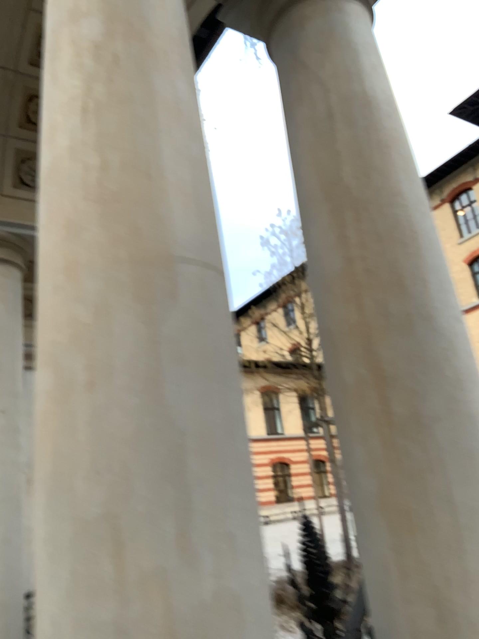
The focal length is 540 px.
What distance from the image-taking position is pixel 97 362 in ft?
2.87

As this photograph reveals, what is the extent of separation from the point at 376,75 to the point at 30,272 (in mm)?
2444

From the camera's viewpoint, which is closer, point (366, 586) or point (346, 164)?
point (366, 586)

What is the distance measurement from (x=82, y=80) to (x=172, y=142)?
0.24 metres

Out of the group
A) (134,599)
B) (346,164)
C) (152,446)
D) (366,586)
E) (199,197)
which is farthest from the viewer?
(346,164)

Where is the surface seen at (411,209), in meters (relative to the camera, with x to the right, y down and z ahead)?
(0.46, -0.28, 1.43)

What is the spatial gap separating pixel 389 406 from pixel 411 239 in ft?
1.45

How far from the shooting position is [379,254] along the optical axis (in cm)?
138

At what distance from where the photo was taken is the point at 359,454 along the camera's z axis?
1.30m

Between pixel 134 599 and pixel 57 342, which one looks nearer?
pixel 134 599

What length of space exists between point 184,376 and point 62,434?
0.71 feet

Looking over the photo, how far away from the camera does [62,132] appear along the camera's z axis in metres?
1.08

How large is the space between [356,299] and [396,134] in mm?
522

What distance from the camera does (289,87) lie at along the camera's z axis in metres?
1.70

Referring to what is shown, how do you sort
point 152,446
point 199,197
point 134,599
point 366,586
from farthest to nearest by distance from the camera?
1. point 366,586
2. point 199,197
3. point 152,446
4. point 134,599

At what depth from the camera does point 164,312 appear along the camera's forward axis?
35.9 inches

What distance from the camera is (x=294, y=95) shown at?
1.68 meters

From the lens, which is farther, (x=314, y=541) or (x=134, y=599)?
(x=314, y=541)

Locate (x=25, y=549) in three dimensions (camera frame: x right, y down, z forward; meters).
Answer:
(-1.05, 1.17, 2.65)

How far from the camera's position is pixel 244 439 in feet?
3.07

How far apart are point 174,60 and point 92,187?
15.6 inches

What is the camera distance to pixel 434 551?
1143mm

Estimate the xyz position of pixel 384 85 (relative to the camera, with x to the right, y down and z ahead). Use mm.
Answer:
(438, -685, 1612)
